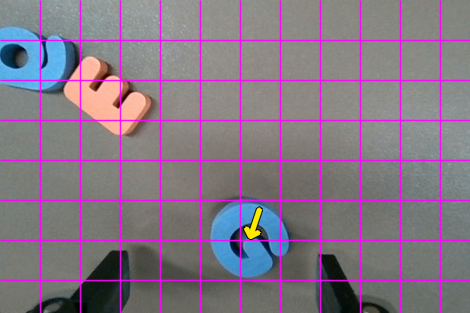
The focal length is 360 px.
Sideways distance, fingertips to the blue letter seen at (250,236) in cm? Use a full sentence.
For the fingers to line up with the blue letter seen at (250,236), the hand should shift 1.2 cm to the right.
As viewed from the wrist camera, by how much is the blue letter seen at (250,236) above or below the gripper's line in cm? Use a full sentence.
The gripper-frame vertical offset from the gripper line to the blue letter seen at (250,236) comes out to 2.2 cm up.
